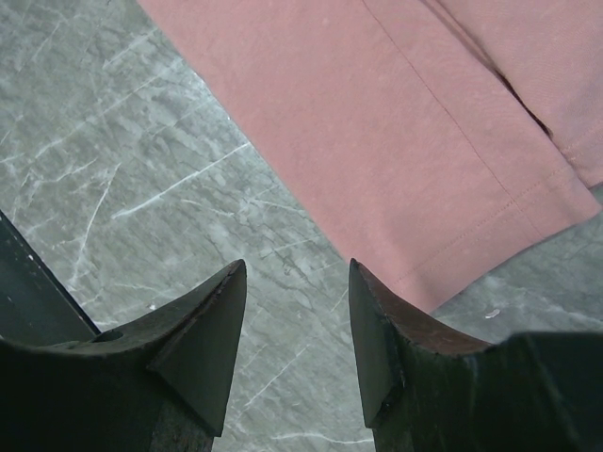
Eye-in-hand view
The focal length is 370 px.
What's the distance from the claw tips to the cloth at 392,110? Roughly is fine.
About 116mm.
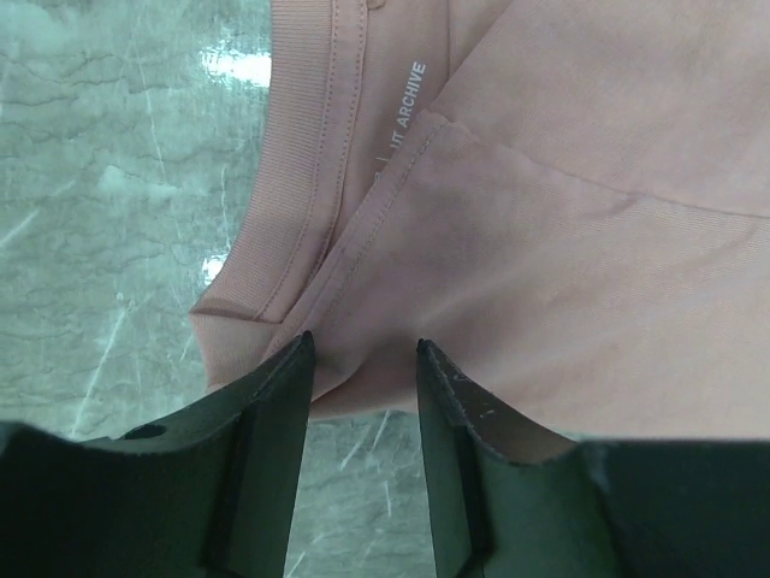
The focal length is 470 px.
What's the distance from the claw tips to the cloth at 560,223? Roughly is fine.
About 74mm.
